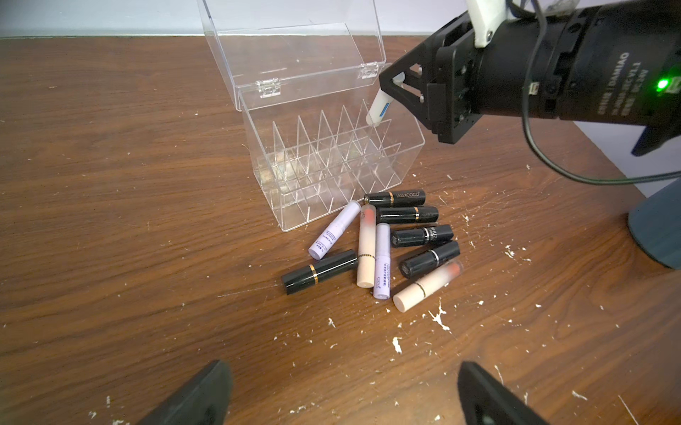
Q1. My fingers need to get to the white lipstick located at (379, 106). Left or right, up or down, forward or back, by how much each?
A) left by 5 cm / up by 8 cm / forward by 25 cm
B) left by 5 cm / down by 8 cm / forward by 25 cm
C) right by 5 cm / down by 8 cm / forward by 25 cm
D) right by 5 cm / up by 8 cm / forward by 25 cm
A1. D

